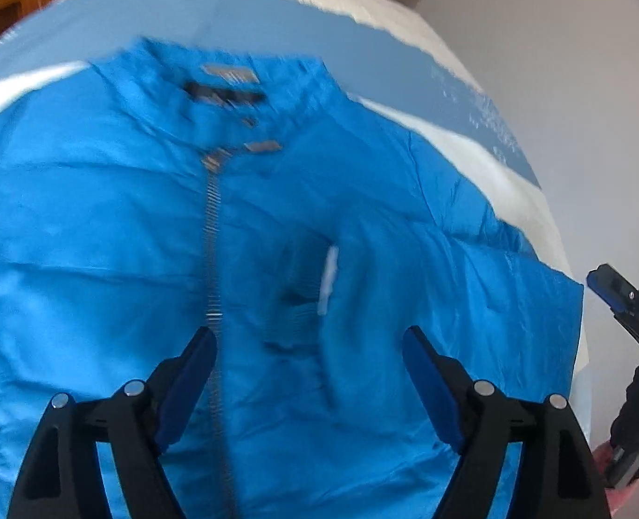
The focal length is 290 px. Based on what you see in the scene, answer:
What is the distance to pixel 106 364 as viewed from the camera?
0.094m

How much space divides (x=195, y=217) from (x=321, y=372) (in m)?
0.104

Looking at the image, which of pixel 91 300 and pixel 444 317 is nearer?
pixel 91 300

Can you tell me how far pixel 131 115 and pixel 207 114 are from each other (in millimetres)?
53

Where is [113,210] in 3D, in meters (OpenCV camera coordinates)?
(-0.107, -0.026, 0.119)

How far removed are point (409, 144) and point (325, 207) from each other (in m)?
0.125

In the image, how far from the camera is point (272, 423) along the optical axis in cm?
11.8

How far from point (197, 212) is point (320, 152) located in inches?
3.97

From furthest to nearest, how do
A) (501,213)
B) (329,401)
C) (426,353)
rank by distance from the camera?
(501,213) > (329,401) > (426,353)

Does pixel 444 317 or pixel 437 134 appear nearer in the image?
pixel 444 317

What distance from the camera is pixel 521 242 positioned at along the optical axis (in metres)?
0.221

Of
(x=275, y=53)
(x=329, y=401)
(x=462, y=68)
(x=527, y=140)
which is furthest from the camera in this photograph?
(x=462, y=68)

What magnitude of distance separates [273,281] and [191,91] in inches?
5.81

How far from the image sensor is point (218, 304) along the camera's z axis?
130 millimetres

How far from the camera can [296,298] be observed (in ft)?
0.484

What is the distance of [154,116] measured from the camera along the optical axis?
0.144 meters

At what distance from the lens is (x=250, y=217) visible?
155 millimetres

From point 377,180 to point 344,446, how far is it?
0.581 feet

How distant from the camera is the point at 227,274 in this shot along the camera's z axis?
5.40 inches

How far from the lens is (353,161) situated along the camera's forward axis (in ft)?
0.672

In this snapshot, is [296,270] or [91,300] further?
[296,270]

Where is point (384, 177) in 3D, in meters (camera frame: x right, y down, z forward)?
(0.050, -0.063, 0.211)

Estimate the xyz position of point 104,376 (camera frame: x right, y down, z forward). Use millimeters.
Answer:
(-94, 52, 92)
